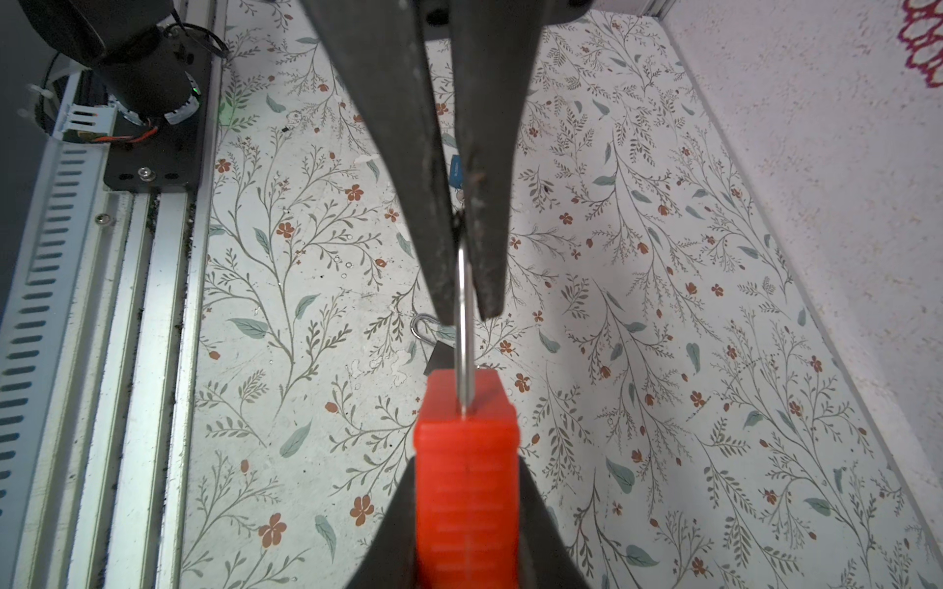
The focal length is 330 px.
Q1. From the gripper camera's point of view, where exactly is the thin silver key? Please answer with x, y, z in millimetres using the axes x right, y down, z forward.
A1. (-1, 9, 70)

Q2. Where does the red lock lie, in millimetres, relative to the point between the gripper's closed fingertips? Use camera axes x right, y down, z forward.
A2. (1, -19, -31)

